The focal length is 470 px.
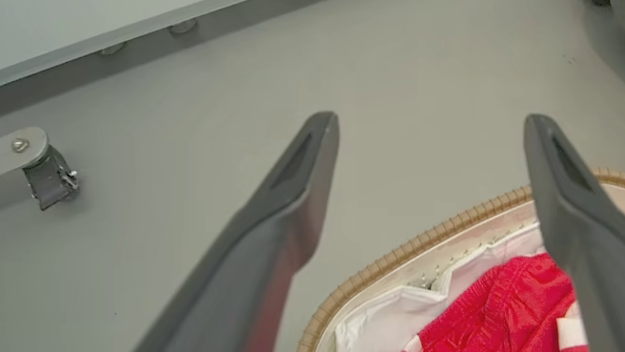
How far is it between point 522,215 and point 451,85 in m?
0.280

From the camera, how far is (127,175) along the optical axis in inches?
24.01

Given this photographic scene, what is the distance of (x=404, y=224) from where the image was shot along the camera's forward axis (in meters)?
0.504

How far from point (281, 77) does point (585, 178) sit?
0.579 m

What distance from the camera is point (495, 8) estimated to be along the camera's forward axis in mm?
633

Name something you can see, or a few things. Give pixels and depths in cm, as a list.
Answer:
- basket (380,306): 35.5 cm

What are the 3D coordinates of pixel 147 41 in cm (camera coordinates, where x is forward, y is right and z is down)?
(71.8, -23.5, -19.7)

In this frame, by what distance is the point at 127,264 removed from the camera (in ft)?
1.811

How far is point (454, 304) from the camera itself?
372 mm

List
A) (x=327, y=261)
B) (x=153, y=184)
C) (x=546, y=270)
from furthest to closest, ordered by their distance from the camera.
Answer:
(x=153, y=184) > (x=327, y=261) > (x=546, y=270)

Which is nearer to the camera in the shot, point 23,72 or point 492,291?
point 492,291

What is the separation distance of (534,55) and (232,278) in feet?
2.034

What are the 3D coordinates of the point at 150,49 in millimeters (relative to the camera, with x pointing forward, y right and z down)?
(710, -228, -184)

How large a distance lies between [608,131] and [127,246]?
1.895 feet

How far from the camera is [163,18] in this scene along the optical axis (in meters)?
0.618

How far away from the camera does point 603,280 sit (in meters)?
0.073

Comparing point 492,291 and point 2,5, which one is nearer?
point 492,291

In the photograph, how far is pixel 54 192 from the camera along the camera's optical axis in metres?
0.563
